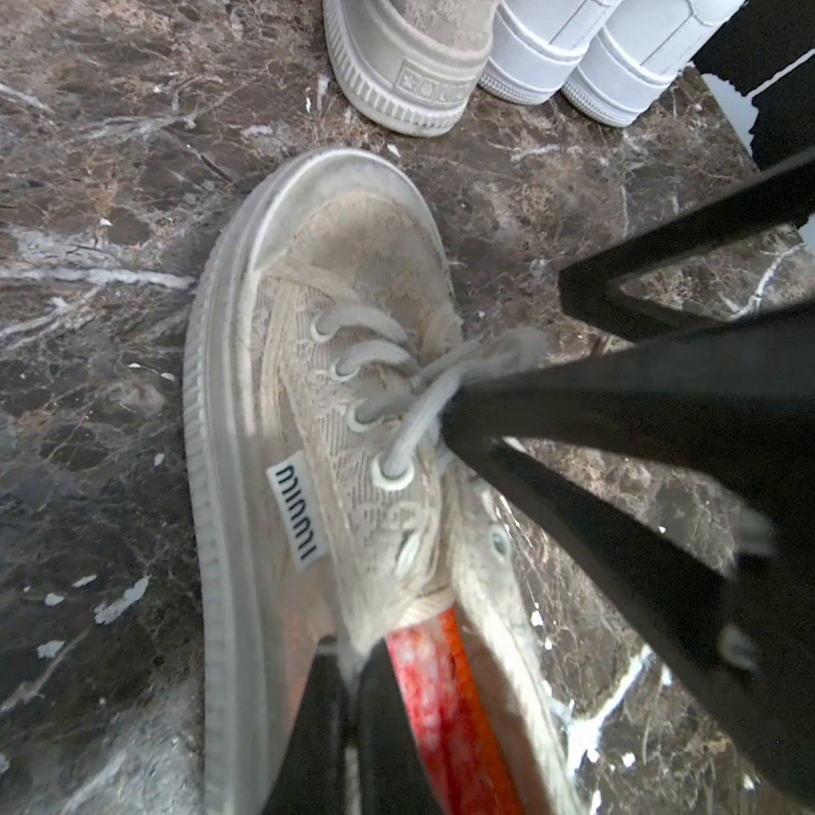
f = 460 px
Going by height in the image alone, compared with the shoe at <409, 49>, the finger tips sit lower.
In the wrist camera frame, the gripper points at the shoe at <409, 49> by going up.
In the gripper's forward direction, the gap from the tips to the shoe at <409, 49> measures 0.20 meters.
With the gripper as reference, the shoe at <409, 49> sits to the right.
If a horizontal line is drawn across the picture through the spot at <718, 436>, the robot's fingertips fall below it.
